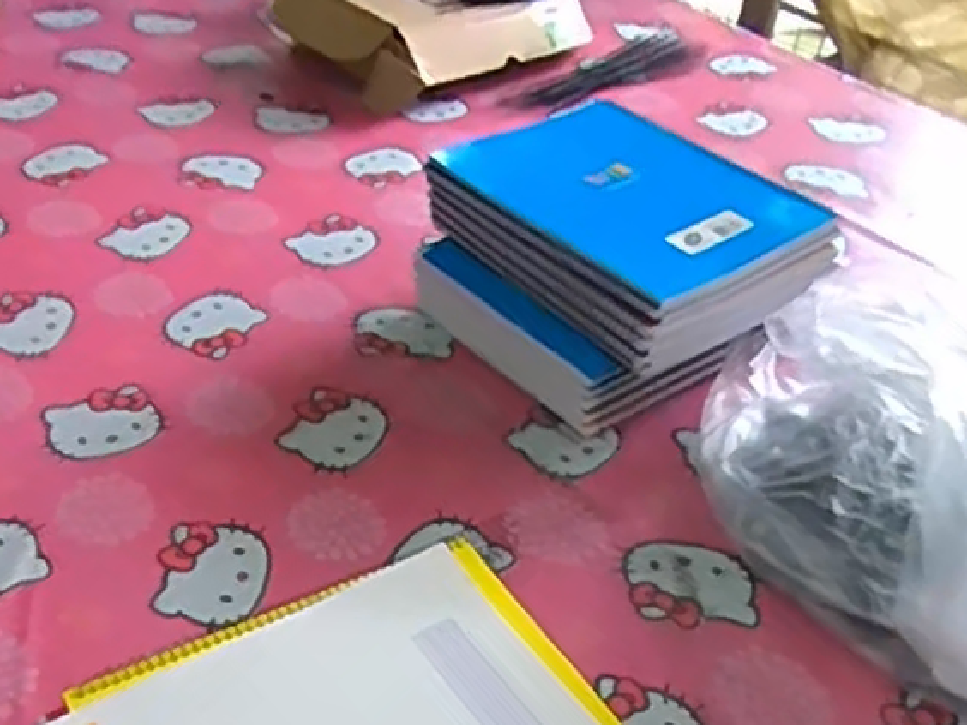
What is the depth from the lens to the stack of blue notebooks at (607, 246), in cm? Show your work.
Opposite edges: (433, 222), (838, 222)
True size across the view ≈ 31.8 cm
Apparent size = 838 − 433 = 405 px
Focal length ≈ 1120 px
Depth = focal length × true size ÷ apparent size = 1120 × 31.8 ÷ 405 = 87.9 cm
